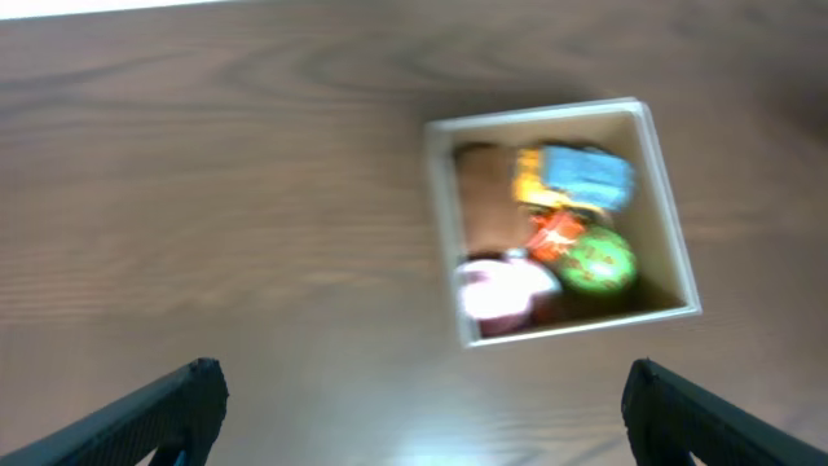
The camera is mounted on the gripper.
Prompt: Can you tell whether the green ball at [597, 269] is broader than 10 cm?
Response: no

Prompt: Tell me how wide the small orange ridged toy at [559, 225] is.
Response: ~5.5 cm

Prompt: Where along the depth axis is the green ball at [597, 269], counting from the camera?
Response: ~38.1 cm

